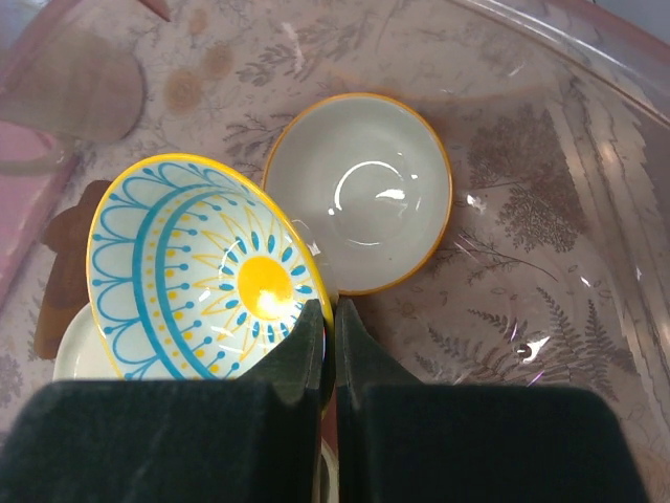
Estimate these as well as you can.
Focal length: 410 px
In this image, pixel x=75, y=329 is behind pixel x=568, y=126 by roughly 1.5 inches.
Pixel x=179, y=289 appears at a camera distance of 7.7 inches.
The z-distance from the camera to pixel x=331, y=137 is 9.8 inches.
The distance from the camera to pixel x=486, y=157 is 10.0 inches.
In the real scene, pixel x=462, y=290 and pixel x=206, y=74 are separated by 10.1 inches, point to point.
